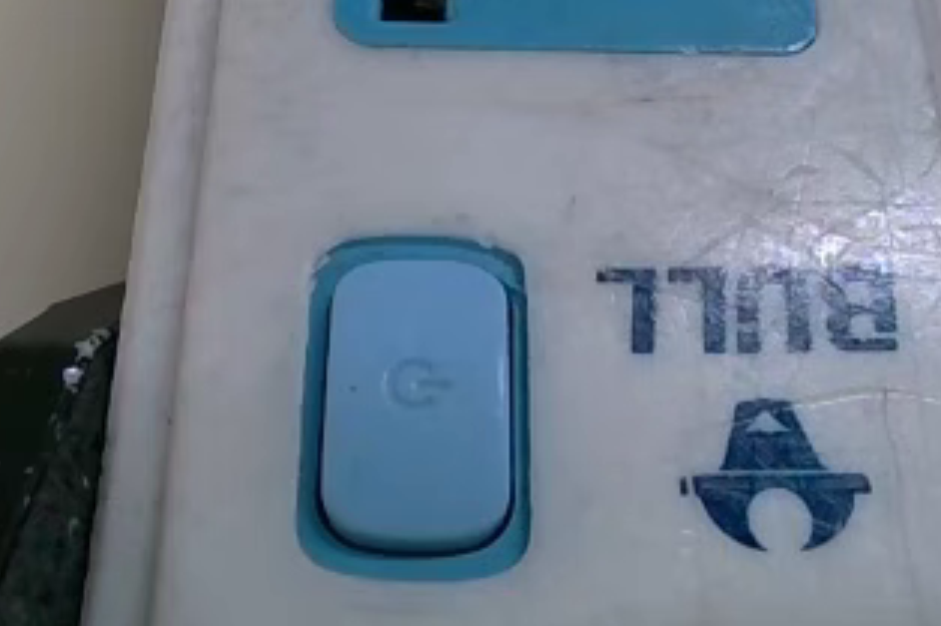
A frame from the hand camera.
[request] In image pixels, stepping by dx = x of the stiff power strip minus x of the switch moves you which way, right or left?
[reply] Right
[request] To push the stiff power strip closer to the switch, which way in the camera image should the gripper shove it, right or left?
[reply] Left
